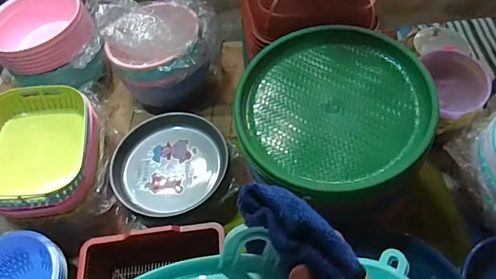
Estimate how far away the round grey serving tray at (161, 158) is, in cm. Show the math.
Endpoints: (109, 164), (227, 164)
True span ≈ 30.7 cm
Span in the image = 227 - 109 = 118 px
Focal length ≈ 400 px
Depth = focal length × true span / span in the image = 400 × 30.7 / 118 = 104.1 cm
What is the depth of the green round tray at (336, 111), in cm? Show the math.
Endpoints: (232, 111), (439, 112)
True span ≈ 41.9 cm
Span in the image = √((439 - 232)² + (112 - 111)²) = 207 px
Depth = focal length × true span / span in the image = 400 × 41.9 / 207 = 81.0 cm
